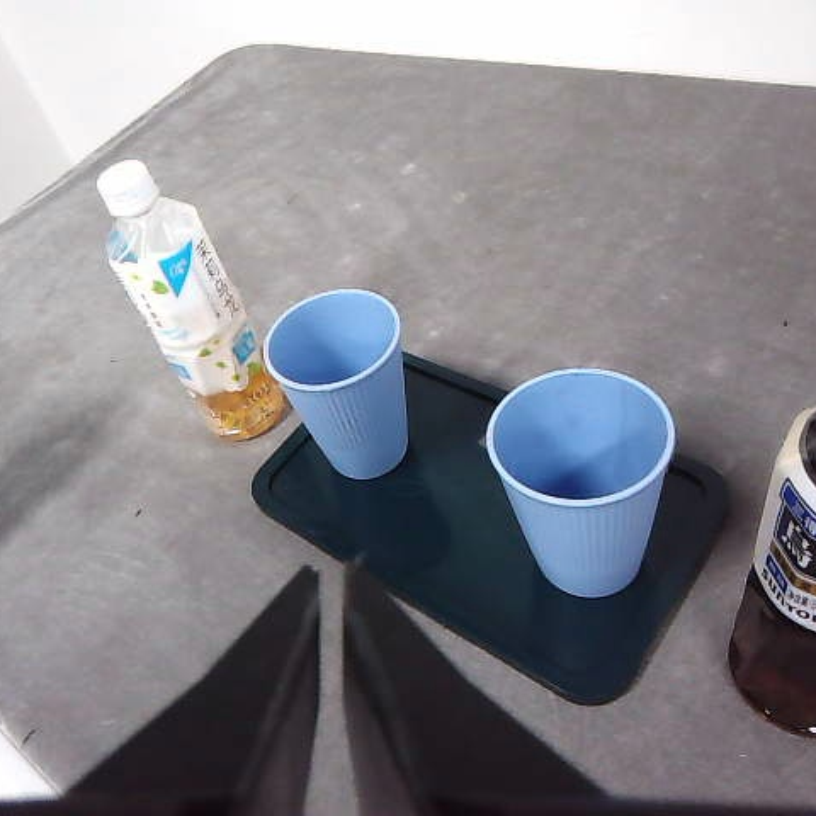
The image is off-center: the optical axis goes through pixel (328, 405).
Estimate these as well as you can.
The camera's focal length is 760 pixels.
**Question:** What would the coordinates of the blue cup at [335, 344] be in the camera's reference frame (x forward, y left, z up), in millimetres?
**Answer:** (486, -5, 39)

